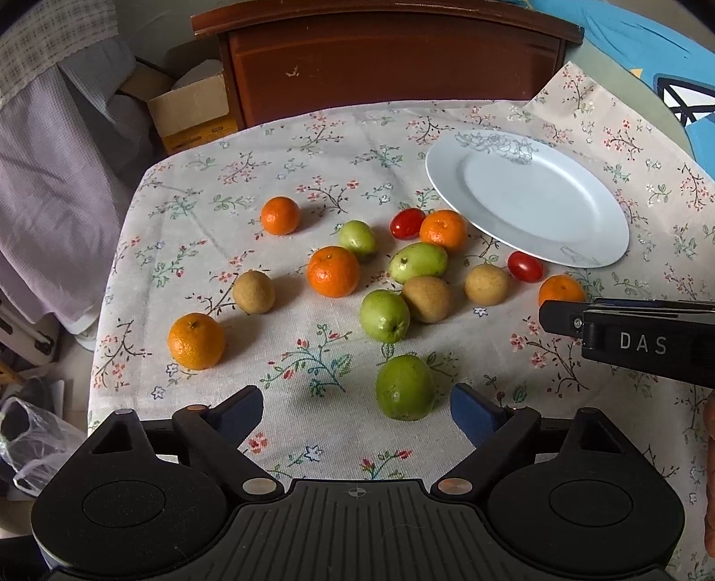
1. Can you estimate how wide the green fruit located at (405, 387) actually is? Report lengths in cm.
The green fruit located at (405, 387): about 2.9 cm.
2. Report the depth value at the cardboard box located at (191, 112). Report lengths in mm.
Estimated at 391 mm.
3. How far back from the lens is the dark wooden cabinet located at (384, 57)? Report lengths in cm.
It's 30.3 cm away.
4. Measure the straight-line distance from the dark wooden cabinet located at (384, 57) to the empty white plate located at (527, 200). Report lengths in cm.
Around 23.1 cm, point to point.
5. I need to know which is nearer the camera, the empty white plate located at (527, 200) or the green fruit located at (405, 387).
The green fruit, it seems.
